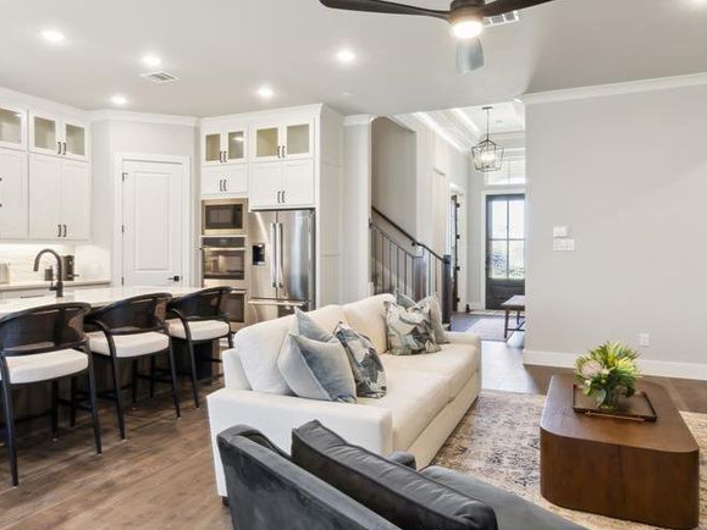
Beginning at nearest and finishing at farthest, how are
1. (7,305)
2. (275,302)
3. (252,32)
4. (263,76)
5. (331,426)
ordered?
1. (331,426)
2. (7,305)
3. (252,32)
4. (263,76)
5. (275,302)

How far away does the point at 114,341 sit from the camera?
3.64m

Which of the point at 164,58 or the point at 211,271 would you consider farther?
the point at 211,271

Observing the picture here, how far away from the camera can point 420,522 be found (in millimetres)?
1070

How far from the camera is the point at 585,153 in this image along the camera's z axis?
542cm

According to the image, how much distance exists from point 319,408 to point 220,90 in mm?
4068

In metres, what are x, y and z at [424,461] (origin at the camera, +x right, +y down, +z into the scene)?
(0.37, 1.02, 2.82)

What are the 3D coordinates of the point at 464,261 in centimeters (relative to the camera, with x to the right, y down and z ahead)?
(219, -7, 1041)

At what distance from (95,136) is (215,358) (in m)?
3.38

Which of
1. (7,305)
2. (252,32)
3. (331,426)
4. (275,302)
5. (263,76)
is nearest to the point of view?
(331,426)

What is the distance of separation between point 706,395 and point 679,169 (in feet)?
6.92

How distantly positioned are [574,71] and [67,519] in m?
5.03

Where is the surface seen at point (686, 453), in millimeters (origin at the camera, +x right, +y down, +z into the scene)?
(1426, 804, 2281)

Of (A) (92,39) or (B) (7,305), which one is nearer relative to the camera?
(B) (7,305)

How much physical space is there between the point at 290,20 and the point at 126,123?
348cm

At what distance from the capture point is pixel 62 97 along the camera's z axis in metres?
5.71

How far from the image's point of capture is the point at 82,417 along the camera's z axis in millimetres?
3939

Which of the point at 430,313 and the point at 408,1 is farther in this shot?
the point at 430,313

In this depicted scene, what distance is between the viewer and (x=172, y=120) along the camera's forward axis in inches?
257

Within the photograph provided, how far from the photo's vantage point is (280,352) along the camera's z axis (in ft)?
8.95

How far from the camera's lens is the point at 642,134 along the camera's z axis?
17.0 ft

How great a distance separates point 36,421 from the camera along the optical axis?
3.67 m

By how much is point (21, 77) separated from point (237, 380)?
13.7 feet
